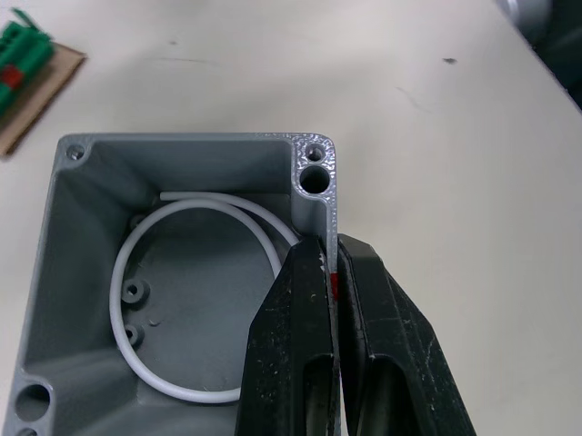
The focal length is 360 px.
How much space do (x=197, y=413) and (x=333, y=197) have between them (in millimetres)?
74

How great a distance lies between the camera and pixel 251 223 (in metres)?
0.11

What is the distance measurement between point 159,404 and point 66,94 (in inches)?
4.83

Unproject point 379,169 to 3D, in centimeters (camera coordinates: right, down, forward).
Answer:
(3.2, -1.7, 12.9)

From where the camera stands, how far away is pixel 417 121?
135 millimetres

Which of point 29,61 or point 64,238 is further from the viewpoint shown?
point 29,61

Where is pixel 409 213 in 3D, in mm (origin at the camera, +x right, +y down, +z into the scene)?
(41, -1, 124)

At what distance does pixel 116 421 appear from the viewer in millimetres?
95

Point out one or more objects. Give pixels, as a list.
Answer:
- white ring (195, 301)

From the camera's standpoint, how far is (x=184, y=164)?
99 mm

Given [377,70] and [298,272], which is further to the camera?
[377,70]

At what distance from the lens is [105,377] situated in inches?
3.75

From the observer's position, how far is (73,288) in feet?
0.31

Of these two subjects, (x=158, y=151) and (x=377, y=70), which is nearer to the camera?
(x=158, y=151)

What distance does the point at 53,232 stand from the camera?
0.289 ft

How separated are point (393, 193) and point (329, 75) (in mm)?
54

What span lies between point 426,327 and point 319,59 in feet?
0.38

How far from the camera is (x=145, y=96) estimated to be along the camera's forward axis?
14.0 centimetres
